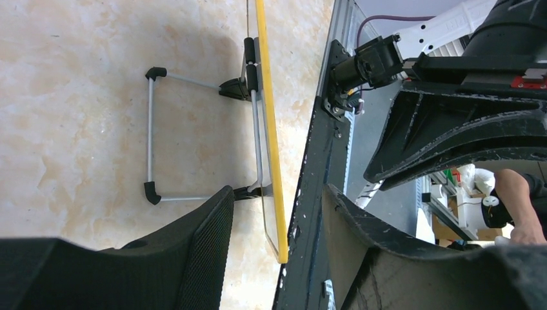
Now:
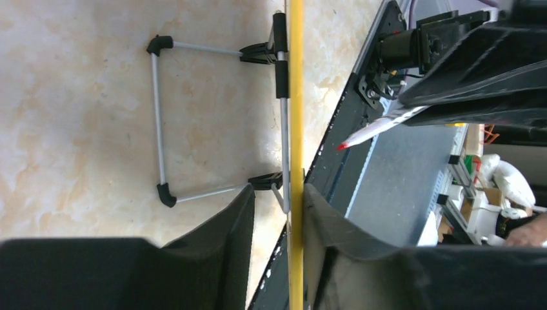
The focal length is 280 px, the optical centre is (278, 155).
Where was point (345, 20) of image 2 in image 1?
[301, 57]
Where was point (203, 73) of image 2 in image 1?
[201, 104]
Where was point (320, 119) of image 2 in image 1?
[299, 134]
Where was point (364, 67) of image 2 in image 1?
[325, 91]
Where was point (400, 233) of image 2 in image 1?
hidden
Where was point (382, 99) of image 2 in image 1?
[346, 114]
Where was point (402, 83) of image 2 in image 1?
[360, 101]
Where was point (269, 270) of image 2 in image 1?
[285, 270]
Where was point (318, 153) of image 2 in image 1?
[304, 162]
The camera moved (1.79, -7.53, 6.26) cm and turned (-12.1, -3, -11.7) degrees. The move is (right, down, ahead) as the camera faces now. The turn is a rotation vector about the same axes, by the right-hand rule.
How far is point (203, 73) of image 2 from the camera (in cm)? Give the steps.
In image 1: (201, 104)
Lens distortion: small
With the camera's turn undone = (201, 104) rotated by (12.1, 3, 11.7) degrees = (231, 27)
Disparity in y = 27 - 73 = -46 px
Pixels from centre = 27 - 155 = -128 px
Depth = (focal length * move down - pixels from centre * move ahead) / disparity = (280 * (-7.53) - (-128) * 6.26) / (-46) = (-2108.4 - (-801.28)) / (-46) = -1307.12 / (-46) = 28.4 cm
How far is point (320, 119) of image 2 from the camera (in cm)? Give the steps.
In image 1: (299, 134)
Lens distortion: small
With the camera's turn undone = (299, 134) rotated by (12.1, 3, 11.7) degrees = (325, 79)
Disparity in y = 79 - 119 = -40 px
Pixels from centre = 79 - 155 = -76 px
Depth = (focal length * move down - pixels from centre * move ahead) / disparity = (280 * (-7.53) - (-76) * 6.26) / (-40) = (-2108.4 - (-475.76)) / (-40) = -1632.64 / (-40) = 40.8 cm
